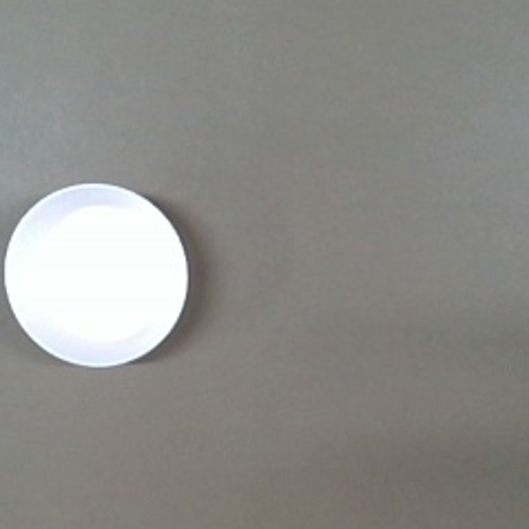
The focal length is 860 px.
<question>Let's figure out how wide the white bowl at (96, 260) is. Roughly is fine. Tell me briefly.</question>
<answer>For the white bowl at (96, 260), the width is 12 cm.</answer>
<question>What's the range from the camera to the white bowl at (96, 260)? Roughly is fine. Tell me briefly.</question>
<answer>The white bowl at (96, 260) is at a depth of 60 cm.</answer>
